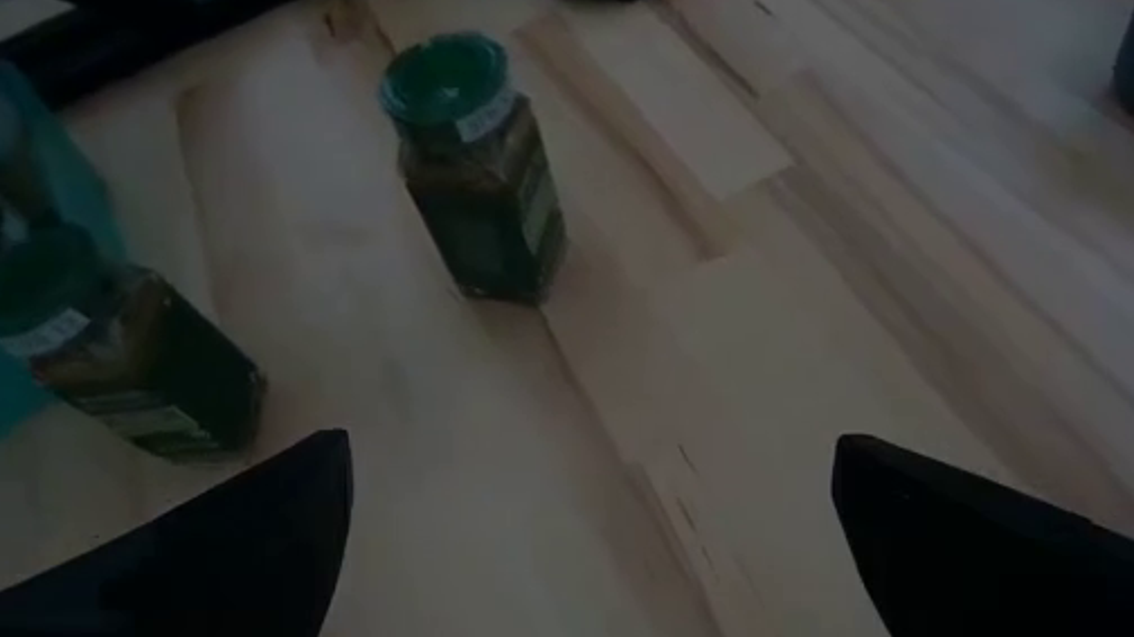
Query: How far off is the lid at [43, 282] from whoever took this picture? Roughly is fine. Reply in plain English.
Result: I'd say 23 cm.
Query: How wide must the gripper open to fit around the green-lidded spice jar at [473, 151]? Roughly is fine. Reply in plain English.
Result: It measures about 5 cm.
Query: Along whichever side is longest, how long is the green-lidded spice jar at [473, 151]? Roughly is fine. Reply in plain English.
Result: Around 11 cm long.
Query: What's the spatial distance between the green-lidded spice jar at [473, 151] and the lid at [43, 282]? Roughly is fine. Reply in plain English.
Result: It's about 14 cm.
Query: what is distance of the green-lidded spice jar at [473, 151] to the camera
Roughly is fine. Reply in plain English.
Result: The camera is 24 cm from the green-lidded spice jar at [473, 151].
